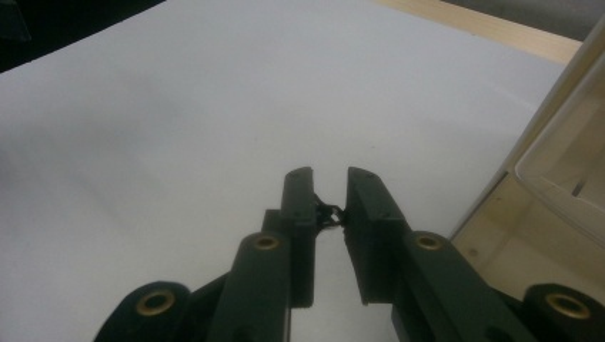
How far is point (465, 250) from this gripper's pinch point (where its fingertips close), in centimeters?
13.1

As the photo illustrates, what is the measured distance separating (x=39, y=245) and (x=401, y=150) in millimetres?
297

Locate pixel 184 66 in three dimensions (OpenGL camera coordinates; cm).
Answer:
(-13.7, 12.2, -36.0)

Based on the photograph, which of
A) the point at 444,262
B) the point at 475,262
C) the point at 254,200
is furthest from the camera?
the point at 254,200

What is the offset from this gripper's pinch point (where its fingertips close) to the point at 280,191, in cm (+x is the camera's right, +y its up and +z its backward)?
(-2.6, -1.0, -13.7)

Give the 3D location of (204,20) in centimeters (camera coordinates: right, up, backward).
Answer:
(-13.3, 20.6, -42.2)

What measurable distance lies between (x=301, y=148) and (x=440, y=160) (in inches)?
4.61

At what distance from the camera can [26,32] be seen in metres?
0.200

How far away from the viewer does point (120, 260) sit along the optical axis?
22.2 centimetres

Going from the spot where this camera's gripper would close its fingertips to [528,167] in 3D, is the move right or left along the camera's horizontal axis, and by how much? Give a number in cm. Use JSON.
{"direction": "right", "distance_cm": 7.7}

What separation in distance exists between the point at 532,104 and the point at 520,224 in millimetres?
153

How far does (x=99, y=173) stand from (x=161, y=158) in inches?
2.17

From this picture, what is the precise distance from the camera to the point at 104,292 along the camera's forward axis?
209mm

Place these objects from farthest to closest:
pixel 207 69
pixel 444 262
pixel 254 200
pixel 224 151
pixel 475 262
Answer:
1. pixel 207 69
2. pixel 224 151
3. pixel 254 200
4. pixel 475 262
5. pixel 444 262

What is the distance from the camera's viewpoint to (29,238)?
238mm

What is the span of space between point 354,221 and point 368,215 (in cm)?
1.2

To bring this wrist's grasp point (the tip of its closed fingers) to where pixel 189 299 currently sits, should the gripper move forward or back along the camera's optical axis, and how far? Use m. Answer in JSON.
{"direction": "back", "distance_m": 0.053}

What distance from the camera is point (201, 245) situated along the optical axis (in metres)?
0.225

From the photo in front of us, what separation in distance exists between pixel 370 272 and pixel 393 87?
0.276 meters

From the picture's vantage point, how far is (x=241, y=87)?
1.084ft

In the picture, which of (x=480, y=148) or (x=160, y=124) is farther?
(x=160, y=124)

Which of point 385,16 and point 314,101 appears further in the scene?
point 385,16

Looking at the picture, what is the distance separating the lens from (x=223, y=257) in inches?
8.63

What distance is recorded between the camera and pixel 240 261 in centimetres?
6.5

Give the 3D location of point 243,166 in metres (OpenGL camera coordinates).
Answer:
(-0.051, 0.004, -0.267)

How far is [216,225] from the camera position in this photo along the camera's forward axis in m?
0.234

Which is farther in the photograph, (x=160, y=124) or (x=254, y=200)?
(x=160, y=124)
